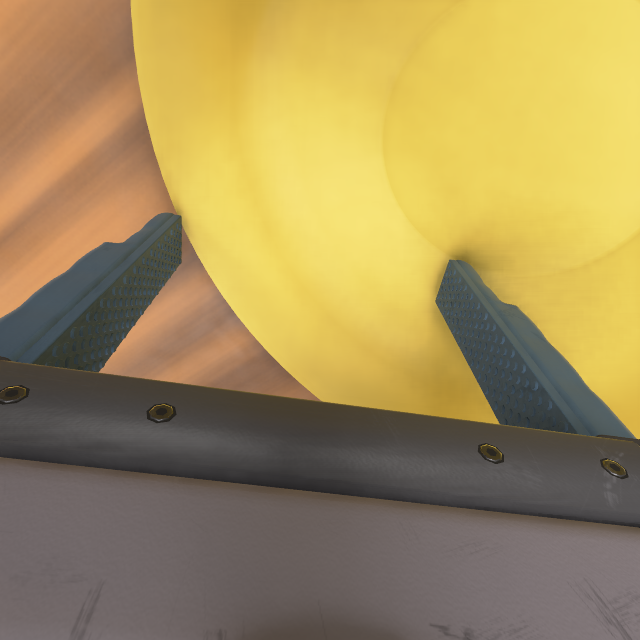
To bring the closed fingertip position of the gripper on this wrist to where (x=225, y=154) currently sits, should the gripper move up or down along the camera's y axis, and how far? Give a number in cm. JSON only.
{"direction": "up", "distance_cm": 4.8}

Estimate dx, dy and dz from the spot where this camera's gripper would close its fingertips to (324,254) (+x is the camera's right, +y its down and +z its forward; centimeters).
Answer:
(0.5, -0.7, 2.6)

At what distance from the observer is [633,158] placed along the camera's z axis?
0.147 meters

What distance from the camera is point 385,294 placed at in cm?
23.3

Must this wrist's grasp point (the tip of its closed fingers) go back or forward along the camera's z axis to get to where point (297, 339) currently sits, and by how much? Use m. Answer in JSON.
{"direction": "forward", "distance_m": 0.026}

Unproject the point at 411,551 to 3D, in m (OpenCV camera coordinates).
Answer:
(0.012, 0.031, 0.056)

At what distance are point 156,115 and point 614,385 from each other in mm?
221

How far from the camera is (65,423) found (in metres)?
0.066

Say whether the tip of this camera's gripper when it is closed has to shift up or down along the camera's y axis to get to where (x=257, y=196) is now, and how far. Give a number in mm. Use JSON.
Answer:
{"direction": "up", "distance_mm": 34}

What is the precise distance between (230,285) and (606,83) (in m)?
0.173

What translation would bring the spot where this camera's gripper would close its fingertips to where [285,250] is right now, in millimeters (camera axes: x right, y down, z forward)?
(-16, -9, 23)

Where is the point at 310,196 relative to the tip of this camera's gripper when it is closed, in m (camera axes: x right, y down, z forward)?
(-0.003, -0.035, 0.012)

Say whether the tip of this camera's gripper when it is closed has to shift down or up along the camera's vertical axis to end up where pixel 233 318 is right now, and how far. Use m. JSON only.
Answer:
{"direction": "down", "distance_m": 0.028}

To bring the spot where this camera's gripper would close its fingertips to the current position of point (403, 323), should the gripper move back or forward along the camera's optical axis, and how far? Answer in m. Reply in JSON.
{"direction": "forward", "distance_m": 0.028}

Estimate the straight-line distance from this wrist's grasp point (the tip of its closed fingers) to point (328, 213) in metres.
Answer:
0.031

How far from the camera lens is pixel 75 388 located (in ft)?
0.239

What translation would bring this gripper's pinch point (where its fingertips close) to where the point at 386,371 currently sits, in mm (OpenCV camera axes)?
(39, 58, 27)

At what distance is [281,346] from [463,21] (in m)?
0.161

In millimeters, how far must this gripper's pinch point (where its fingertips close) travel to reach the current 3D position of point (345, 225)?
31

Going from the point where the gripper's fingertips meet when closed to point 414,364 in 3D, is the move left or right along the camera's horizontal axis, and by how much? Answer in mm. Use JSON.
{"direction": "right", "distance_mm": 54}
